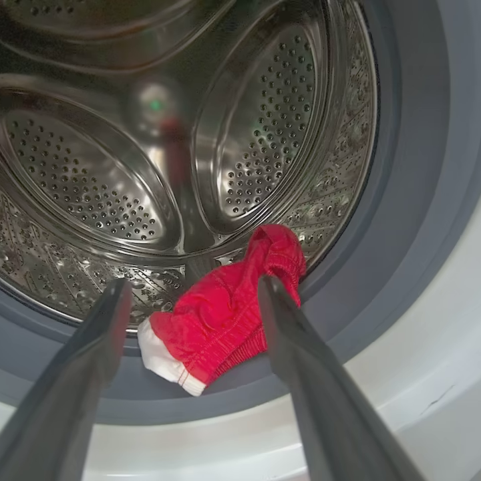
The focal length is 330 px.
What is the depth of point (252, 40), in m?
0.428
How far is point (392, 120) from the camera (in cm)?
19.4
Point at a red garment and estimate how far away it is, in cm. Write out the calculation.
Pixel: (220, 321)
Opposite edges: (156, 374), (303, 256)
Size in pixels = sqrt((303 - 156)^2 + (374 - 256)^2) = 189 px
True size: about 15.0 cm
Distance from the camera = focal length * true size / size in pixels = 330 * 15.0 / 189 = 26.2 cm
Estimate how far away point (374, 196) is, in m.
0.220
